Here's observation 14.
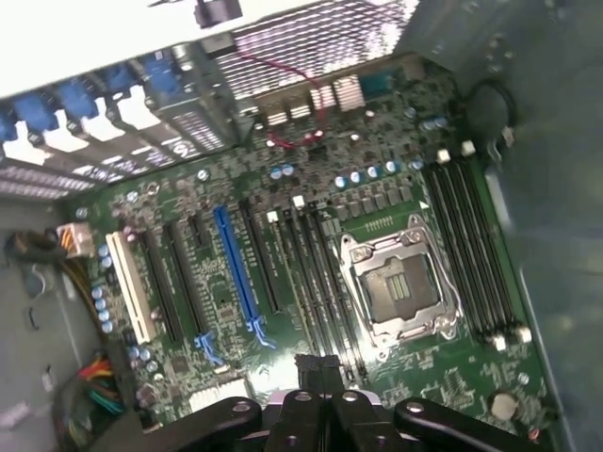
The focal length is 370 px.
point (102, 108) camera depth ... 18 cm
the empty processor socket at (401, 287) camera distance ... 29 cm
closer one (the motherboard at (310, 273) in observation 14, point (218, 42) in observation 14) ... point (218, 42) in observation 14
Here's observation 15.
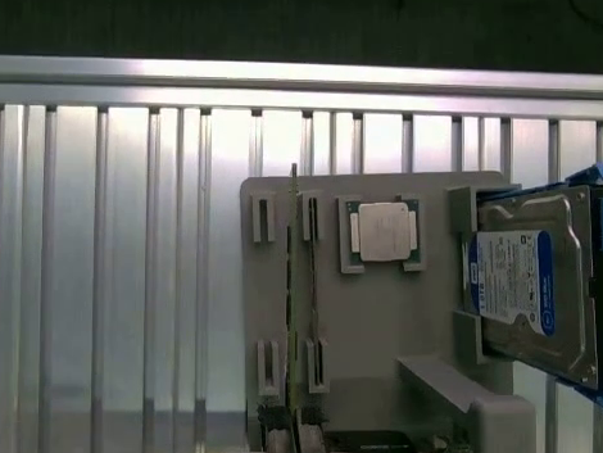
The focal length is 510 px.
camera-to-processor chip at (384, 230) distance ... 38 cm
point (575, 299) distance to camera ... 26 cm
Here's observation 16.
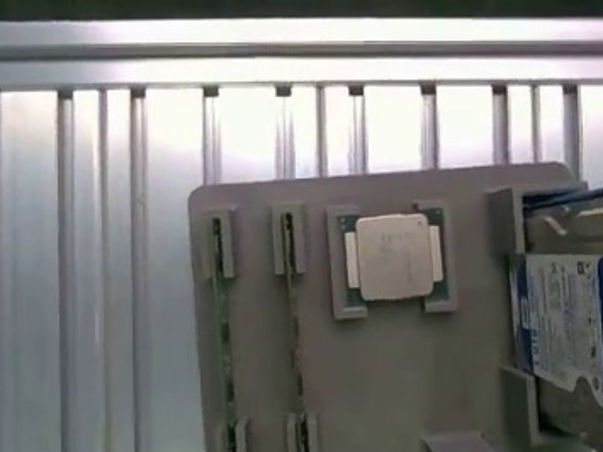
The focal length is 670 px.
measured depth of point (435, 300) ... 35 cm
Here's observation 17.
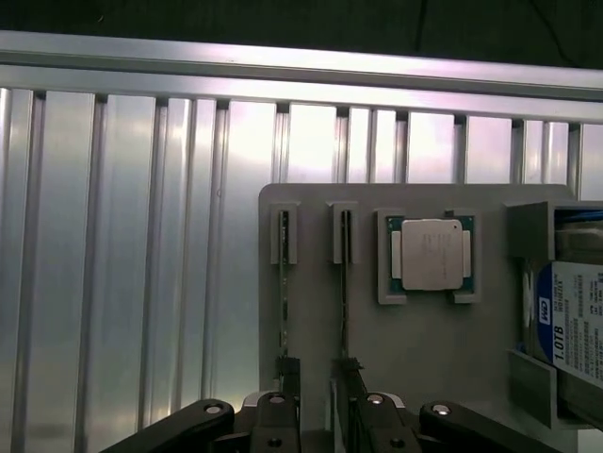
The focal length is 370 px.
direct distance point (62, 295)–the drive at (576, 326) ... 30 cm
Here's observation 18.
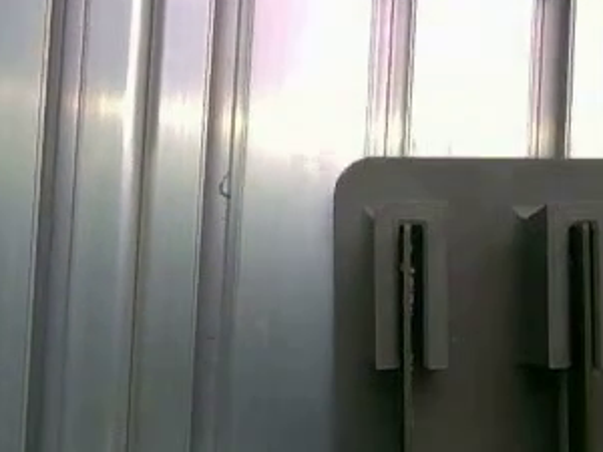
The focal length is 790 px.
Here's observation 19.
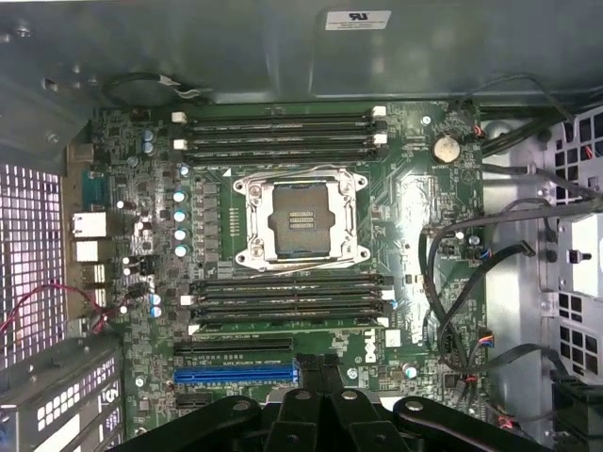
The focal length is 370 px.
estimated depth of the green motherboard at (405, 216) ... 29 cm
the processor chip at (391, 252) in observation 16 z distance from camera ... 34 cm
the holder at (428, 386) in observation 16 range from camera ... 35 cm
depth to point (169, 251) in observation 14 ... 29 cm
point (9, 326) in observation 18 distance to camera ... 20 cm
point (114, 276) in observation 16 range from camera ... 36 cm
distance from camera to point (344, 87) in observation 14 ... 26 cm
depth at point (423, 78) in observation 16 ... 37 cm
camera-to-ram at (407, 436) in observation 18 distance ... 16 cm
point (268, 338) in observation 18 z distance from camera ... 19 cm
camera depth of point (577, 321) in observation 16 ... 27 cm
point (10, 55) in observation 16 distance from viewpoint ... 37 cm
